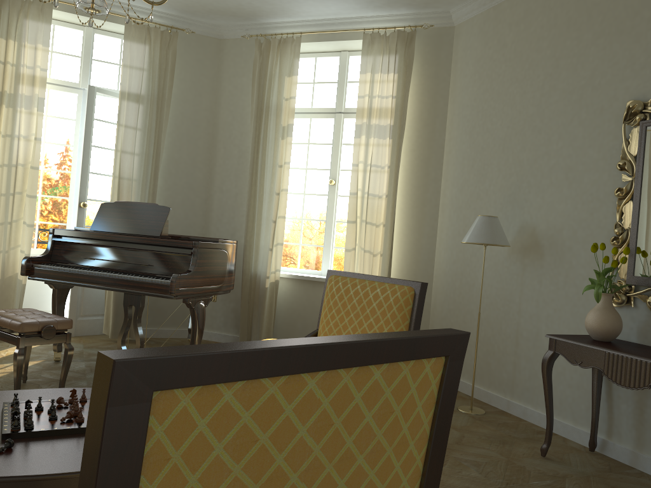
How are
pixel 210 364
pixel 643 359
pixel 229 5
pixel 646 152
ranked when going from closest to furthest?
pixel 210 364 < pixel 643 359 < pixel 646 152 < pixel 229 5

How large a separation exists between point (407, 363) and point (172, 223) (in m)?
5.80

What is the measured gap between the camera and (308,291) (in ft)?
19.9

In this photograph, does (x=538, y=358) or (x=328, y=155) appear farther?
(x=328, y=155)

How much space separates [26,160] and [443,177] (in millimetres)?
4180

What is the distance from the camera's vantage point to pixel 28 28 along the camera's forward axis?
18.4 feet

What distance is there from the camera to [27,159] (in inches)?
223

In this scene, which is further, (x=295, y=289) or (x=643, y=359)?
(x=295, y=289)

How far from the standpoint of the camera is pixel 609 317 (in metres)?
3.40

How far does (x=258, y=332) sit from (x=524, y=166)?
10.4ft

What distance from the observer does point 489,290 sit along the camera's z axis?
4854 mm

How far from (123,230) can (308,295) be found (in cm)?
217

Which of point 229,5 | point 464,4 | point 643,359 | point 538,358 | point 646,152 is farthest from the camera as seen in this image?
point 229,5

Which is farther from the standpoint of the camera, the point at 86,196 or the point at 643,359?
the point at 86,196

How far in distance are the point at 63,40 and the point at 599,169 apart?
554 cm

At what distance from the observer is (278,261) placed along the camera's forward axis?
19.8ft

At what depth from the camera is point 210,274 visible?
4.48 metres

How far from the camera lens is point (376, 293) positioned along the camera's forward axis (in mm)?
2684

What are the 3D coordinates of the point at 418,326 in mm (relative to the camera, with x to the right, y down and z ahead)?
(416, 373, 2537)

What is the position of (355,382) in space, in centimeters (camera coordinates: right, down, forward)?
(5, 21, 86)

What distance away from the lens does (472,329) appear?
5.02m

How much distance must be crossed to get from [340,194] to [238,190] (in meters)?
1.17

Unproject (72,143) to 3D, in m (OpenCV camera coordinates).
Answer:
(-2.80, -1.11, 6.24)
